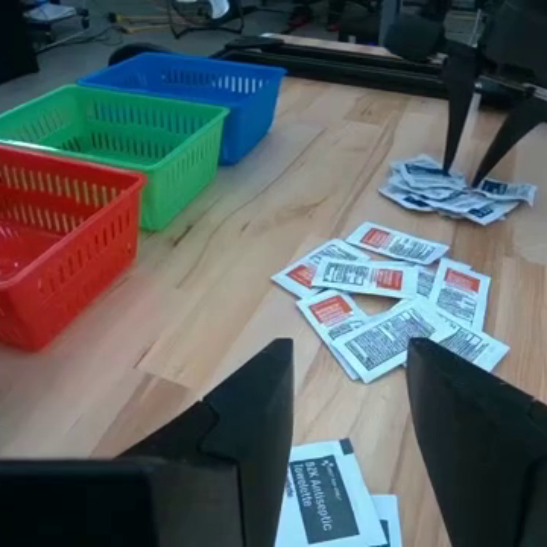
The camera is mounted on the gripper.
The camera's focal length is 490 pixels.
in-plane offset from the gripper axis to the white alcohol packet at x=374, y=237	right by 0.035m, down by 0.036m
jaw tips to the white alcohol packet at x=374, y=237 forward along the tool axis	0.236m
